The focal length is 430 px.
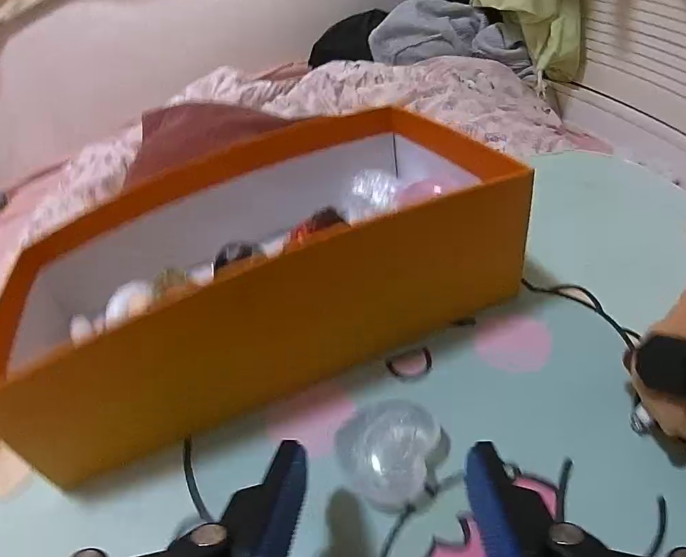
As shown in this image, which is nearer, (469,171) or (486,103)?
(469,171)

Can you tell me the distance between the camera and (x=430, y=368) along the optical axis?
0.556ft

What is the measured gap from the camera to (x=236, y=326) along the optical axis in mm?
138

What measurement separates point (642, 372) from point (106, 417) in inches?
7.50

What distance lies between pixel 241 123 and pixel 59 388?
0.943 feet

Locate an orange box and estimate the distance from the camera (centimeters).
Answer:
[275,324], 14.4 centimeters

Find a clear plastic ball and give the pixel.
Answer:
(390, 453)

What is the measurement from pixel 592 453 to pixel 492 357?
5.9 cm

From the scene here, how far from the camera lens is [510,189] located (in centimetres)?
15.5

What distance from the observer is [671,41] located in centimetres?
52.4

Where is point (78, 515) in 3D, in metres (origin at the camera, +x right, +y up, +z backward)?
(-0.116, -0.093, -0.135)

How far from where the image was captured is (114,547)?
0.123 metres

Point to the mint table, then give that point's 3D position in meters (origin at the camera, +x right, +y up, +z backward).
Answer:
(60, 540), at (-0.124, -0.102, -0.126)

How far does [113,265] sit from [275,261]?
0.467ft

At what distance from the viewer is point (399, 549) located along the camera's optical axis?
11.3cm

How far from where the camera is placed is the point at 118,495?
141mm

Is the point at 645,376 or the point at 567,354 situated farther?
the point at 567,354

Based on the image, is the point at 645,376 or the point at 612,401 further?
the point at 612,401

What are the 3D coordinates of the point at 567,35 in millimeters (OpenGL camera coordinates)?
(466, 561, -734)

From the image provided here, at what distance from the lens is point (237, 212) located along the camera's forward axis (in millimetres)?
241
